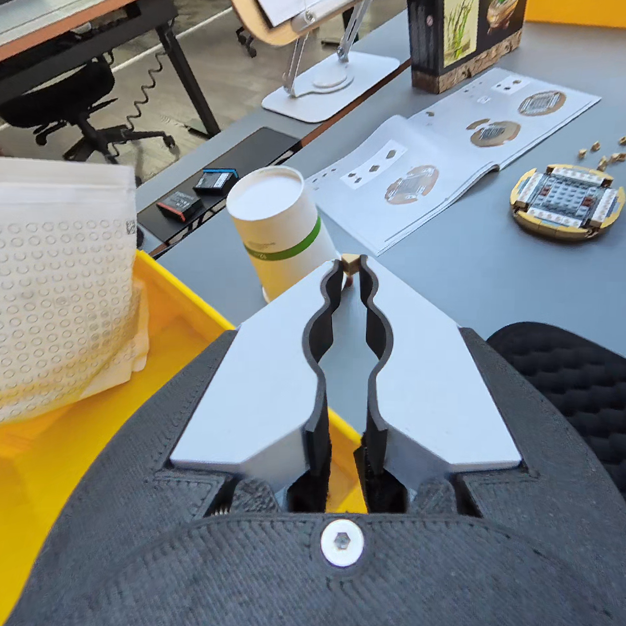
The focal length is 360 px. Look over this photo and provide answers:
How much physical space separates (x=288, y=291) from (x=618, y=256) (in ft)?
1.14

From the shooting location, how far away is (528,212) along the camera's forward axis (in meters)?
0.33

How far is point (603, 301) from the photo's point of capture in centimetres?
28.1

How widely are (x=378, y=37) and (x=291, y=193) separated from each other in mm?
657

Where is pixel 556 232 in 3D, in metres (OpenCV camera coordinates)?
(0.234, -0.078, 0.315)

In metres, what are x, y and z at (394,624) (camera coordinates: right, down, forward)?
(0.010, 0.037, 0.044)

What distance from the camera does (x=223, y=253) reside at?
44.4cm

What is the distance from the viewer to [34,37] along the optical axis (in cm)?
121.0

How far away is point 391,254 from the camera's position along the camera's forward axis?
374 millimetres

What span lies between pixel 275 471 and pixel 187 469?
1.6 cm

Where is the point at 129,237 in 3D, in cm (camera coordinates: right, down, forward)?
(-14.8, -6.4, 31.1)

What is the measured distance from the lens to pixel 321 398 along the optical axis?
0.08 meters

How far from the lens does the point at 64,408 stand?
1.214ft

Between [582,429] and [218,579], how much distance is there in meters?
0.26

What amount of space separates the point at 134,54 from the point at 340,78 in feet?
12.78

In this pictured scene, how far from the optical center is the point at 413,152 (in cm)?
44.0

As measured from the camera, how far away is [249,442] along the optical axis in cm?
7.1

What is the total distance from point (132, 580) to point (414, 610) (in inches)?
1.45
